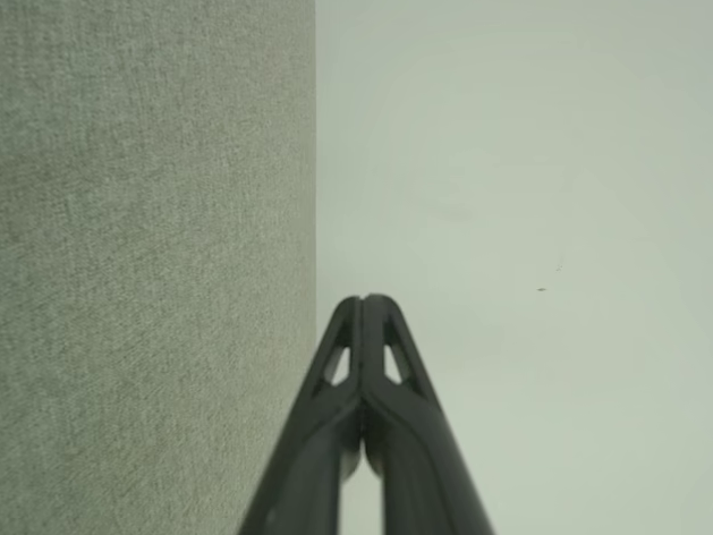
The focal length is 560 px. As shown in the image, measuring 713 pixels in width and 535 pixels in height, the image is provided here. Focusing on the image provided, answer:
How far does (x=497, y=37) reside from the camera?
1.584 ft

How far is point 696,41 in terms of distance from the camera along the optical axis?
438 mm

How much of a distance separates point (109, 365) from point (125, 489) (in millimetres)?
47

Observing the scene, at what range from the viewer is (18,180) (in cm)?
12.0

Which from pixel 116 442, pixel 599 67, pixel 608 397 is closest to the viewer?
pixel 116 442

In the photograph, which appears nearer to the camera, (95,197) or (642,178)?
(95,197)

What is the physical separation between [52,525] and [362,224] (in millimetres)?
447

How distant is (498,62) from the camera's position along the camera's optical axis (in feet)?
1.61

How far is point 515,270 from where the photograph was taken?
0.55 meters

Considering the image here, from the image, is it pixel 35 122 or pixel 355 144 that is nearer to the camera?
pixel 35 122

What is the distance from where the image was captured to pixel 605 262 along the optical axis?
0.53 metres

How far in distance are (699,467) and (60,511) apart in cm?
62.5

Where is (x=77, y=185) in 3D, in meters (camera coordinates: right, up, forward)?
(-0.072, 0.021, 0.140)

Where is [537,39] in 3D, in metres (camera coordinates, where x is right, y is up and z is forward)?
(0.156, 0.198, 0.476)

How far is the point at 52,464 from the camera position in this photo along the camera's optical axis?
145 mm

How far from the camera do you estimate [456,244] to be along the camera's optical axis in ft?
1.82

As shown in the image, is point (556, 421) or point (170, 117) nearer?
point (170, 117)

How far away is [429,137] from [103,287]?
1.364 ft

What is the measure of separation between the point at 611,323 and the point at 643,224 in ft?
0.34

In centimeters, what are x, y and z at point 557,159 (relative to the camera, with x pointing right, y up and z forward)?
(18.4, 10.0, 50.9)

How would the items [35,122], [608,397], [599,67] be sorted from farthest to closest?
[608,397]
[599,67]
[35,122]

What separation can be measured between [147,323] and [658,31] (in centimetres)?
46.2

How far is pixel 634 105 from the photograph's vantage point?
47.5 cm
